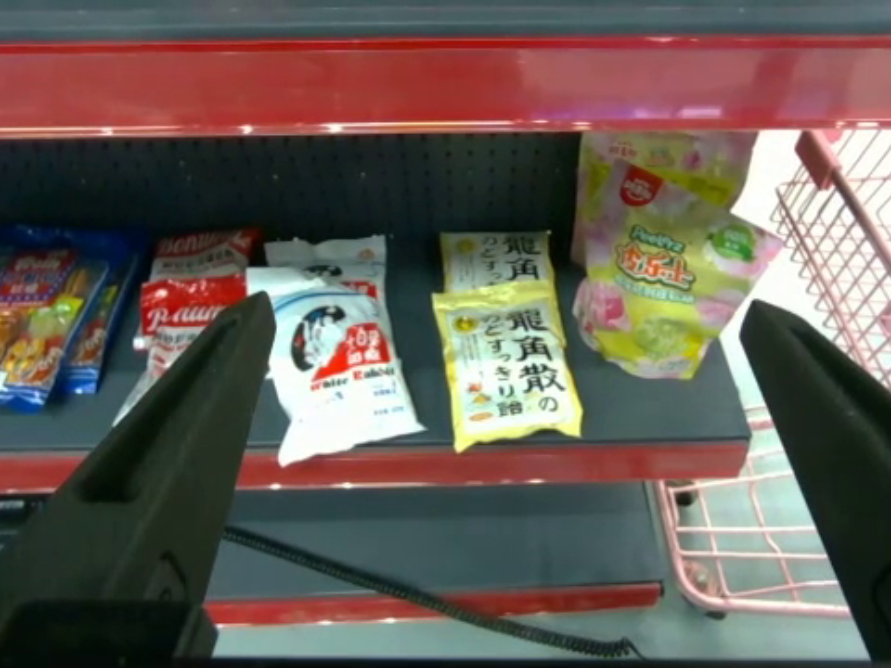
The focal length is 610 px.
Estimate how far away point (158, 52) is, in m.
0.25
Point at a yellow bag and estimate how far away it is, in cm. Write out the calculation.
Position in the image: (511, 383)
Endpoints: (447, 374), (565, 356)
Size in pixels = √((565 - 447)² + (374 - 356)²) = 119 px
Physical size ≈ 12.2 cm
Depth = focal length · physical size / size in pixels = 610 · 12.2 / 119 = 62.5 cm
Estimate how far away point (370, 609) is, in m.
0.88
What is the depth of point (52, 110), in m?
0.27
